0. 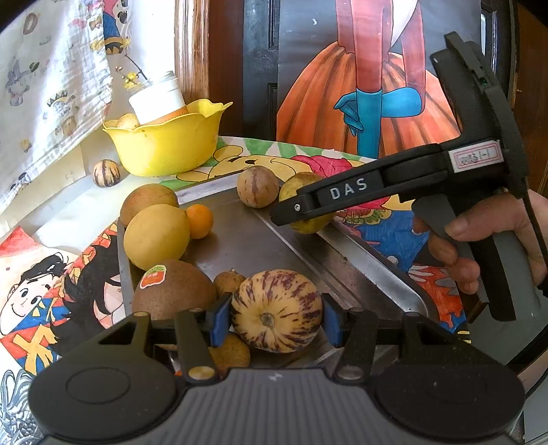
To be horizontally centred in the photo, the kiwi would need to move right.
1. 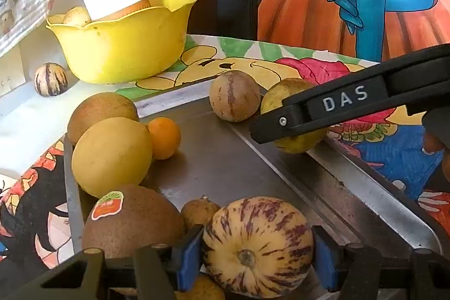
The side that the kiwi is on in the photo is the left.
